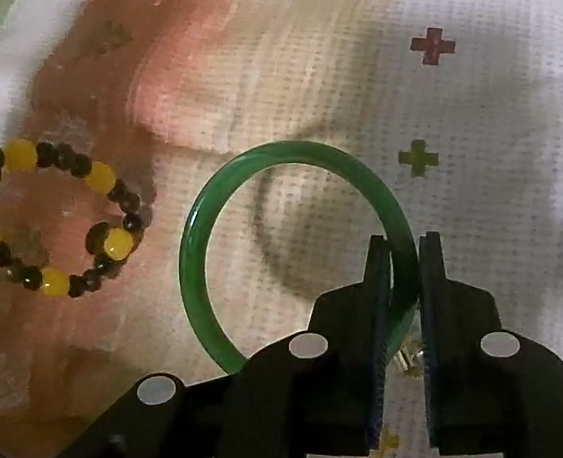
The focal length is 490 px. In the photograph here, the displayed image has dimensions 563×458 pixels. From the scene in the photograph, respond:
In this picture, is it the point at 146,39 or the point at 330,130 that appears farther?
the point at 146,39

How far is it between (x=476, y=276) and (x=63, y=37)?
27.7 cm

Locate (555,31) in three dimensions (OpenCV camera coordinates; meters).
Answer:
(0.125, -0.090, 0.186)

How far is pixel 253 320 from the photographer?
197 millimetres

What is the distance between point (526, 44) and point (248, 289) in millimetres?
164

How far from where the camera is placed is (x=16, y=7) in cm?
30.9

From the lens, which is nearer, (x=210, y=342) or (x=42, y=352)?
(x=210, y=342)

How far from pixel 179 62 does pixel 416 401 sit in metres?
0.196

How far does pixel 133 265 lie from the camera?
0.220 meters

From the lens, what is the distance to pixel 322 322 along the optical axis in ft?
0.311

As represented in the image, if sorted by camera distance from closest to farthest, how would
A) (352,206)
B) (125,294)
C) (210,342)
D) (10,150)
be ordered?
1. (210,342)
2. (10,150)
3. (352,206)
4. (125,294)

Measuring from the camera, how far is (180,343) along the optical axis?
204 millimetres

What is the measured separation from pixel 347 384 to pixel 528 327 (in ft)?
0.370

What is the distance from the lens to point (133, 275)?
0.716ft

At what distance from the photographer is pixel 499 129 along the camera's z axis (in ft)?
0.595

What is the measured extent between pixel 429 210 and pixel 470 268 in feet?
0.093

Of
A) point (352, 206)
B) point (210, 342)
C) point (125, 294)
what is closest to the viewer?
point (210, 342)

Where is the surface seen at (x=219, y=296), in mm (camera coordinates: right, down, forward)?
(-27, 28, 205)

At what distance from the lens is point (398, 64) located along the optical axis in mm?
205

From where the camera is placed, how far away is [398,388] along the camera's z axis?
172mm

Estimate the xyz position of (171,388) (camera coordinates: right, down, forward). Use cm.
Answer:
(-1.9, 2.7, 7.8)

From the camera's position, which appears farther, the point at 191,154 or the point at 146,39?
the point at 146,39

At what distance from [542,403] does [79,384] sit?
8.11 inches
